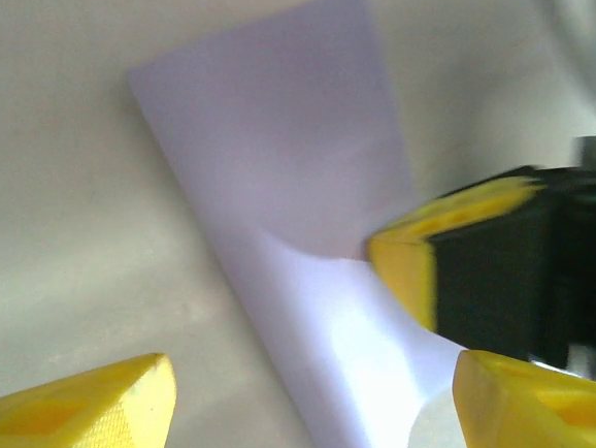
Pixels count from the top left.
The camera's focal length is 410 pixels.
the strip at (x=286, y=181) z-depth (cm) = 15
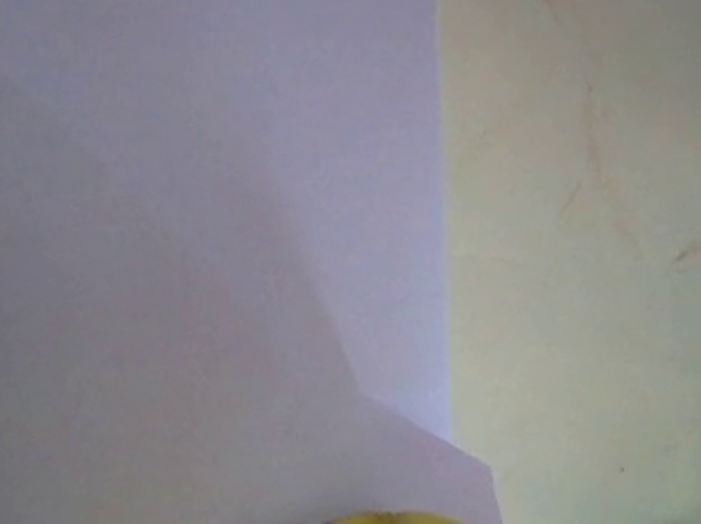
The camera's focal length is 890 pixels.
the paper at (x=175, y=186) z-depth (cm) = 7
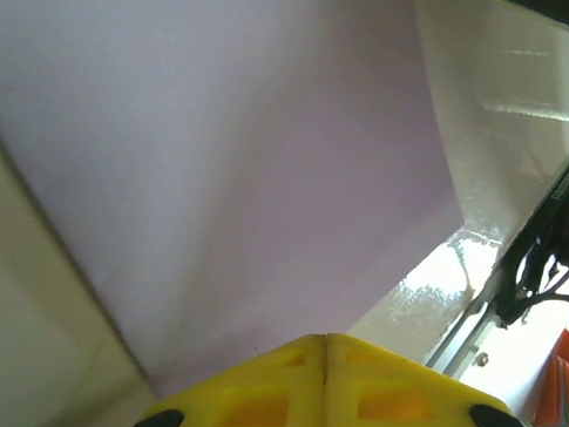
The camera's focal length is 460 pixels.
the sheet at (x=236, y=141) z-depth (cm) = 9
